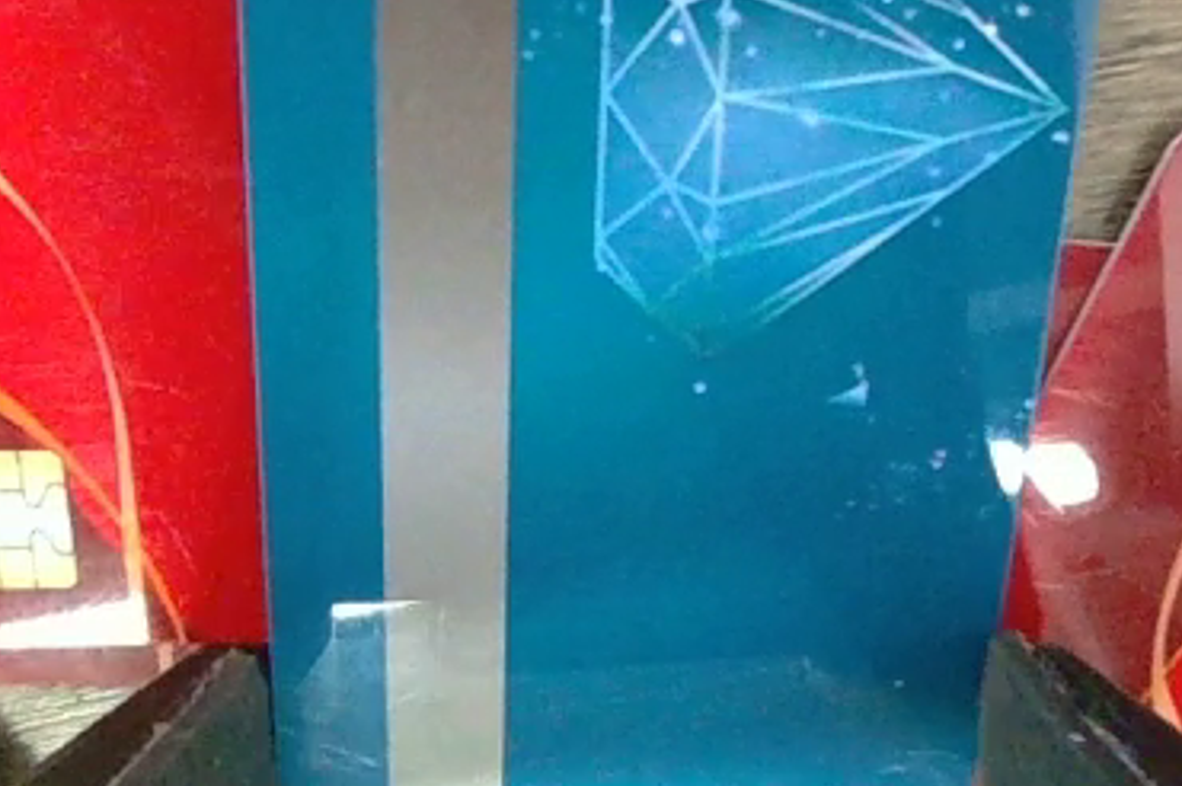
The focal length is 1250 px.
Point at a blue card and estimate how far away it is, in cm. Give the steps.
Location: (659, 215)
Edge pixels: (263, 440), (1023, 440)
Apparent size = 1023 - 263 = 760 px
Real size ≈ 5.3 cm
Depth = focal length × real size / apparent size = 1250 × 5.3 / 760 = 8.7 cm
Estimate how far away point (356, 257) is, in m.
0.081
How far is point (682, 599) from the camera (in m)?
0.090
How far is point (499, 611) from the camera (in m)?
0.090
